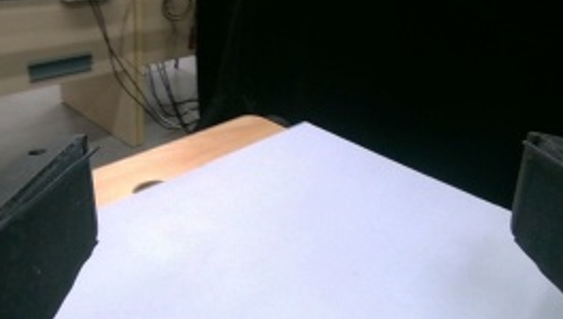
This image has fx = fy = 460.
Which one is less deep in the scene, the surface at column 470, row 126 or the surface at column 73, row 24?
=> the surface at column 470, row 126
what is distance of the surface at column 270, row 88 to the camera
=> about 162 centimeters
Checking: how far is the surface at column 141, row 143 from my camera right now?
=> about 177 centimeters
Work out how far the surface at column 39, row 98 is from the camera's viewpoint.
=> about 200 centimeters
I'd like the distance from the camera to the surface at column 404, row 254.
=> about 44 centimeters
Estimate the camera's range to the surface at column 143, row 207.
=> about 46 centimeters
